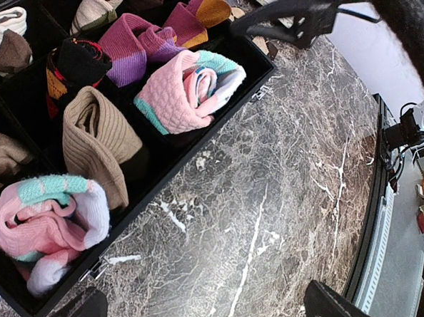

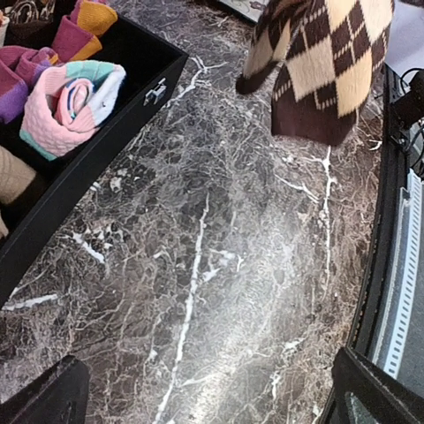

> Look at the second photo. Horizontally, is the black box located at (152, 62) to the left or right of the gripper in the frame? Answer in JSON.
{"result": "left"}
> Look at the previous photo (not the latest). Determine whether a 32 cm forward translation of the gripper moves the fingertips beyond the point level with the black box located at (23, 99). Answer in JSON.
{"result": true}
